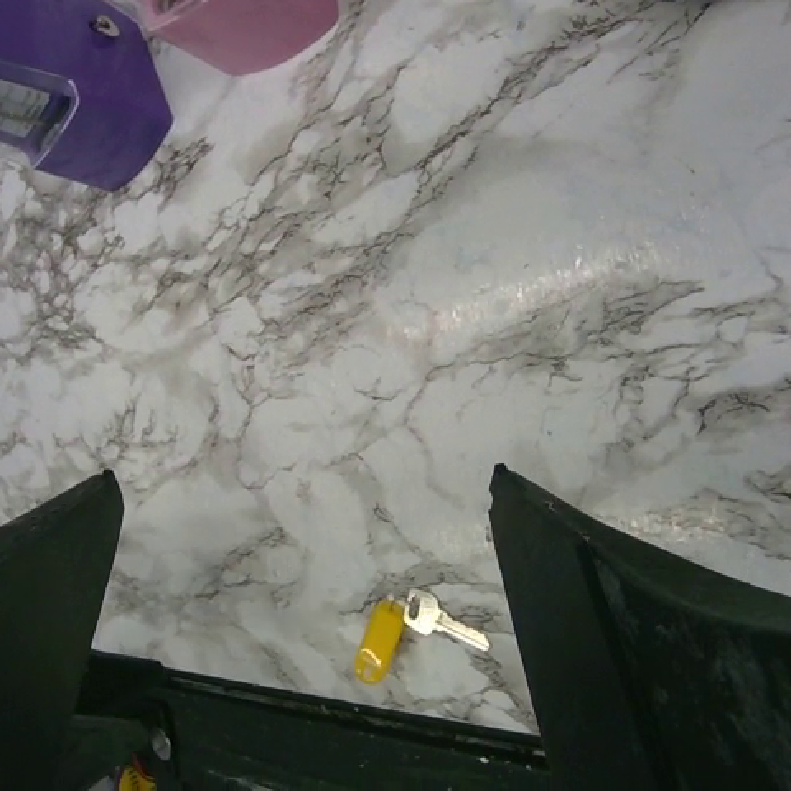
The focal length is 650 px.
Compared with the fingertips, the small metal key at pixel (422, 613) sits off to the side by 5.9 cm right.
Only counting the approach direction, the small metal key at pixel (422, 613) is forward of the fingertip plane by 6.3 cm.
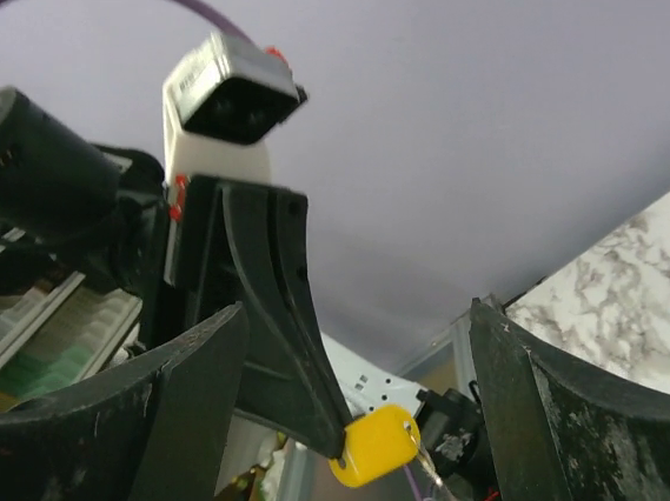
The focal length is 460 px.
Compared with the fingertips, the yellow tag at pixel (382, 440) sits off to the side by 0.8 cm right.
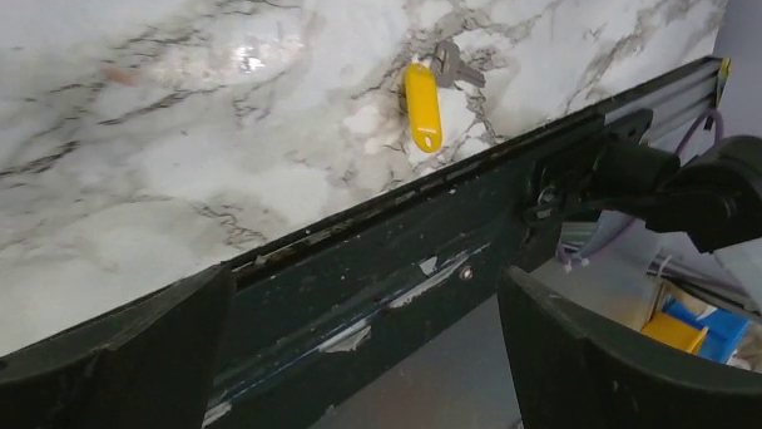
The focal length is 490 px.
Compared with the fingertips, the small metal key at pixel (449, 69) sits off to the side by 4.4 cm right.
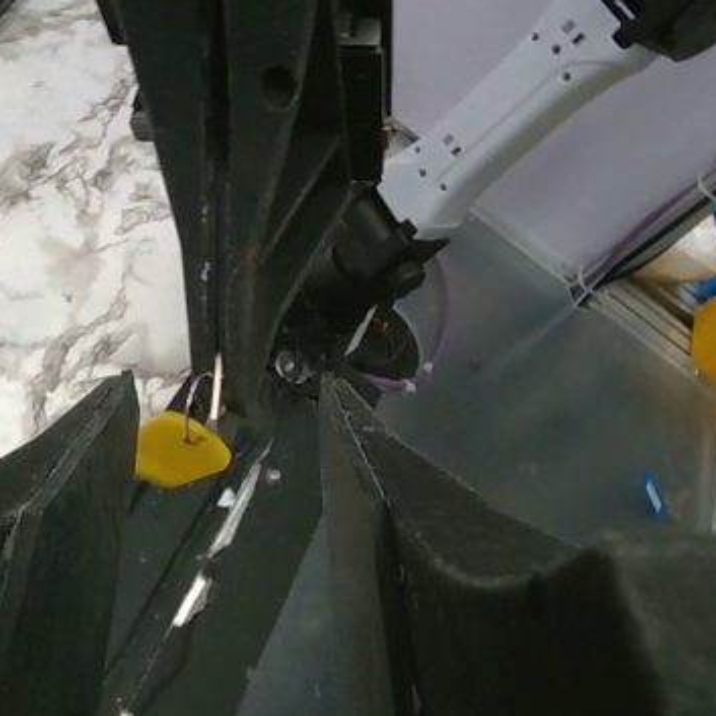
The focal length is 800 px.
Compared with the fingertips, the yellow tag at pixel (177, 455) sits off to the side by 1.4 cm left.
